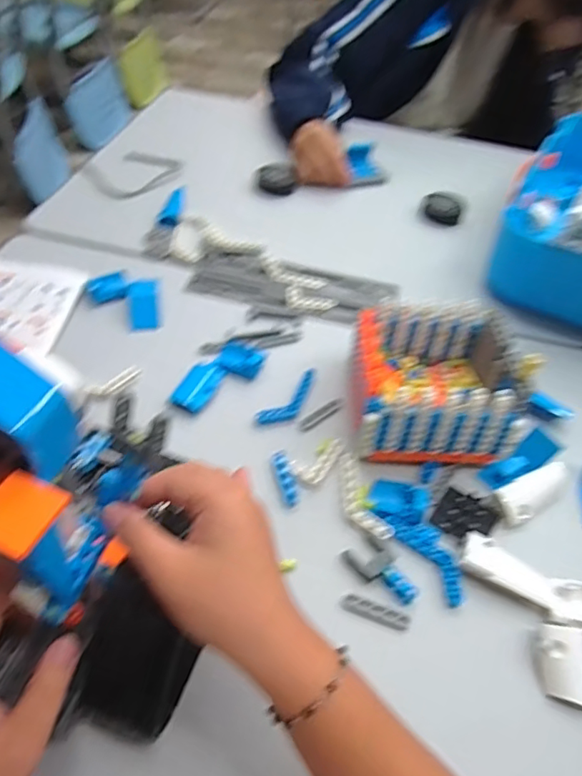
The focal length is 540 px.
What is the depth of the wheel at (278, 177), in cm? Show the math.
Opposite edges: (255, 180), (296, 180)
Physical span: about 5.9 cm
Span in the image = 296 - 255 = 41 px
Distance from the camera = focal length * physical span / span in the image = 540 * 5.9 / 41 = 77.7 cm
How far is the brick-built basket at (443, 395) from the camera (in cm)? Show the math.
Opposite edges: (351, 372), (535, 372)
Physical span: about 16.7 cm
Span in the image = 535 - 351 = 184 px
Distance from the camera = focal length * physical span / span in the image = 540 * 16.7 / 184 = 49.0 cm
